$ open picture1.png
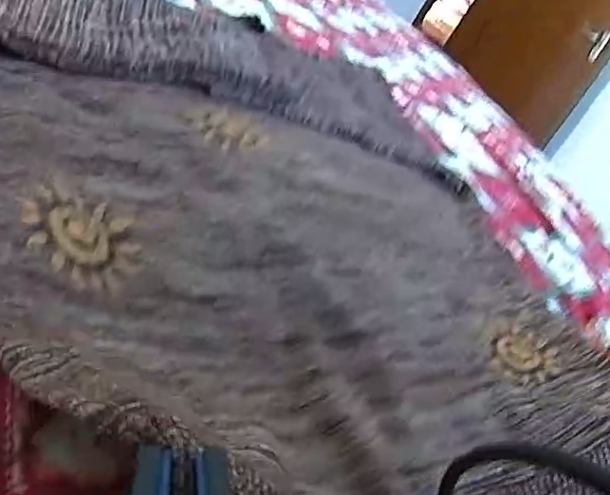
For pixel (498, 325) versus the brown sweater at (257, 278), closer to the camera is the brown sweater at (257, 278).
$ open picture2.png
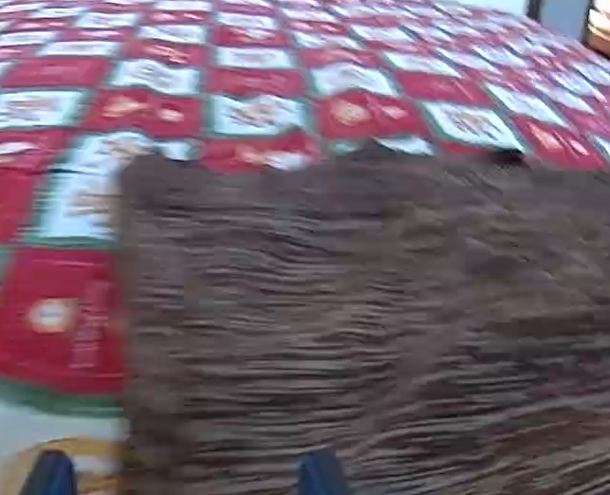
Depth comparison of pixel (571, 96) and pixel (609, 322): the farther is pixel (571, 96).
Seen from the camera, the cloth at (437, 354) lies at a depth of 0.228 meters.
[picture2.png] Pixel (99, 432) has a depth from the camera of 0.177 meters.
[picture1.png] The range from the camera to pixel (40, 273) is 0.206 meters.
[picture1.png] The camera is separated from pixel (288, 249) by 0.292 meters.
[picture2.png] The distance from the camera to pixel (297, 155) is 0.400 meters.
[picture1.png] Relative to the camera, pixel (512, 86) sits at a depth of 2.716 meters.
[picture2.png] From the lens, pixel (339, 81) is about 0.551 meters away.
